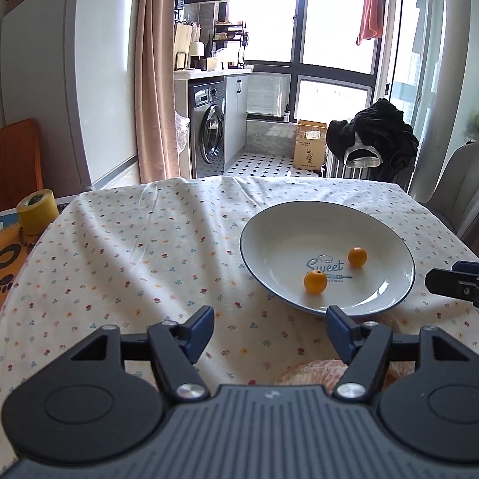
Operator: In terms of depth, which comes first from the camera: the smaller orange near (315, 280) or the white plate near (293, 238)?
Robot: the smaller orange
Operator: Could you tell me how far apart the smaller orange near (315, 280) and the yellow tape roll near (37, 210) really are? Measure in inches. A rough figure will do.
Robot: ~17 in
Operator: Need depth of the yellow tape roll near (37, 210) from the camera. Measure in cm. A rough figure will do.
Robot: ~32 cm
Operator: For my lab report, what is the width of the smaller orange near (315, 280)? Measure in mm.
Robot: ~25 mm
